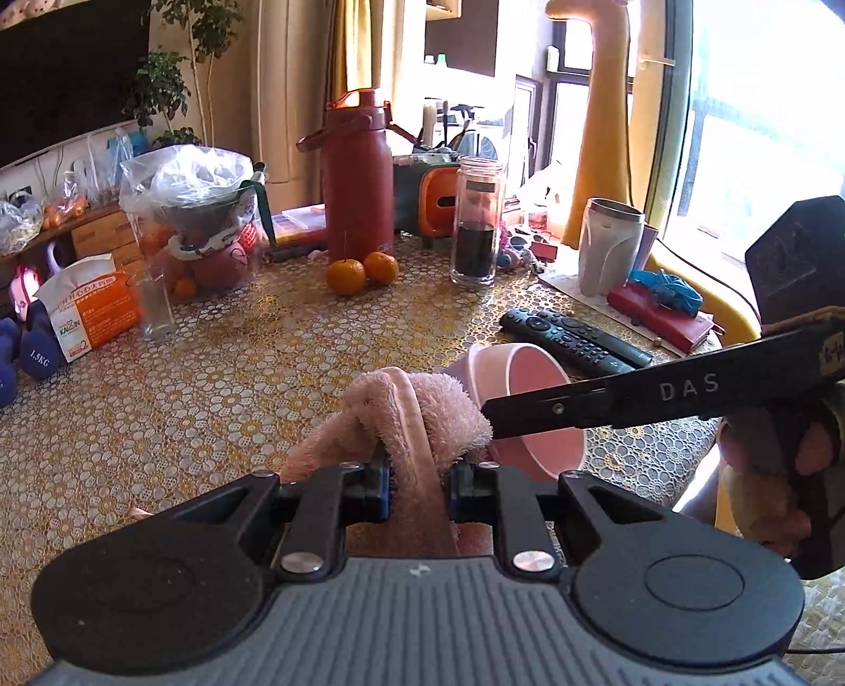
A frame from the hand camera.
Can you estimate how wide the jar located at <479, 193> actually is? Report lengths in cm. Number only.
Answer: 5.9
the depth at the cup located at <148, 286>? Report lengths in cm. Number only.
Answer: 38.0
Find the depth of the jar located at <479, 193>. Report lengths in cm. Number only.
Answer: 46.6
